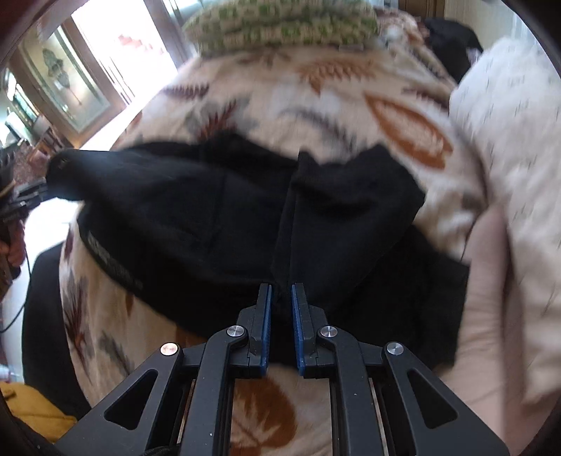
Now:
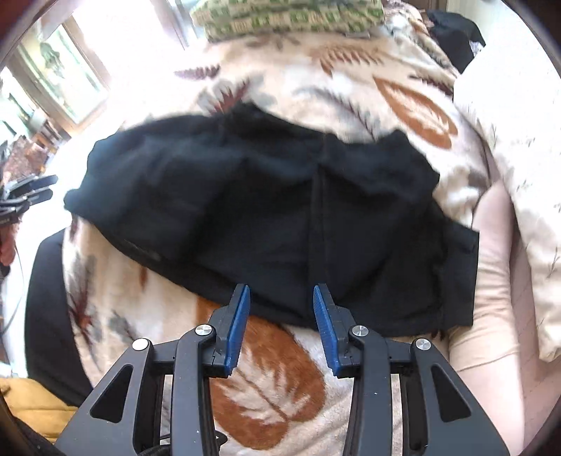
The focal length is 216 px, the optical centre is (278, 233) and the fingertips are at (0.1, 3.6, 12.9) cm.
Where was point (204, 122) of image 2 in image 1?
[186, 149]
